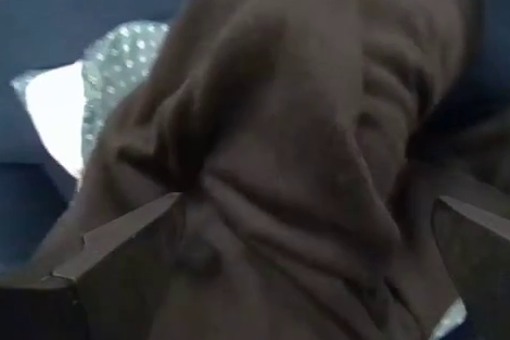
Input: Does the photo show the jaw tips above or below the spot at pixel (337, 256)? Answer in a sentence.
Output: The jaw tips appear above the spot at pixel (337, 256) in the photo.
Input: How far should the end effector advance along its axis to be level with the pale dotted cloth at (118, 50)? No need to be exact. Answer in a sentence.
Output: The pale dotted cloth at (118, 50) lies ahead of the gripper tips, along the gripper axis, by 0.07 metres.
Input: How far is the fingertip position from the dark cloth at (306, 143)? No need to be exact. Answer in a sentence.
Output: The distance from the fingertips to the dark cloth at (306, 143) is 0.03 metres.
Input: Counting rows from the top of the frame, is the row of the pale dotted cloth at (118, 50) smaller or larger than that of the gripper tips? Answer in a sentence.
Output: The row number is smaller for the pale dotted cloth at (118, 50).
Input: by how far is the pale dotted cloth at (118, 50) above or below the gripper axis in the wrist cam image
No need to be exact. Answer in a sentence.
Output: To bring the jaws onto the pale dotted cloth at (118, 50) vertically in the wrist view, the gripper should travel 0.05 metres up.
